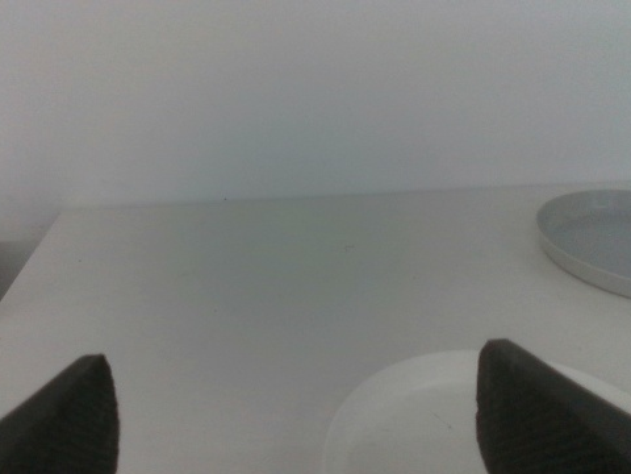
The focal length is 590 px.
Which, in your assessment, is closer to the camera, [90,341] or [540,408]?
[540,408]

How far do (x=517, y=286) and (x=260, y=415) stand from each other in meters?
0.245

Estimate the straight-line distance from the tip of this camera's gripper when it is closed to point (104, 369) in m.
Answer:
0.039

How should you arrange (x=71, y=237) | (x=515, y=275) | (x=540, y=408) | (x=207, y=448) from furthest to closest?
(x=71, y=237) → (x=515, y=275) → (x=207, y=448) → (x=540, y=408)

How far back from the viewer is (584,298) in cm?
46.9

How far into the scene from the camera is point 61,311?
1.517ft

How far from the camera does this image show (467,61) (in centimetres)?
61.2

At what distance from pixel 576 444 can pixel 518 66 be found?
1.955ft

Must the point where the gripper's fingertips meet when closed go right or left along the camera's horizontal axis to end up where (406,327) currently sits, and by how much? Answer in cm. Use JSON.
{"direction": "right", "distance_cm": 6.8}

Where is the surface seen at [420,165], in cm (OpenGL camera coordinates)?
(11.5, 7.9, -66.2)

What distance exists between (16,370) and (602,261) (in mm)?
471

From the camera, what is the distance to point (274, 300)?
47.2 cm

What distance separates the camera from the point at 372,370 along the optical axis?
39.0 centimetres

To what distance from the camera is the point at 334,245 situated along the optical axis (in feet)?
1.837

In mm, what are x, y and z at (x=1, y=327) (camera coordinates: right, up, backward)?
(-238, -68, -444)

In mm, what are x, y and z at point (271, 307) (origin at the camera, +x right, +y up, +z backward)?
(-34, -55, -462)

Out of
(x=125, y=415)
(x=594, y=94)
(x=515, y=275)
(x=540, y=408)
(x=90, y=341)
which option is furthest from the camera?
(x=594, y=94)

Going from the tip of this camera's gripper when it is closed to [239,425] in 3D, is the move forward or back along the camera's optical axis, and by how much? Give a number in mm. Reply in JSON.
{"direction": "forward", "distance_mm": 226}

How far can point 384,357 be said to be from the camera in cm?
40.2

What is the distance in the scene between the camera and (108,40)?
57.6 cm

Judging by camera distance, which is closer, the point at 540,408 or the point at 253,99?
the point at 540,408

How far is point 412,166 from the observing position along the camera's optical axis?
662 mm

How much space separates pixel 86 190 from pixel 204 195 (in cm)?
12.9

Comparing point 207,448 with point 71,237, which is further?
point 71,237

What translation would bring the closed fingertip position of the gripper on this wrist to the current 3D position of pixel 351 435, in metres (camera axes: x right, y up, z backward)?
(0.021, -0.079, -0.206)

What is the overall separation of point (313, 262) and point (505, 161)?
273 millimetres

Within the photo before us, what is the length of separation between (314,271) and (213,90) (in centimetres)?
22.7
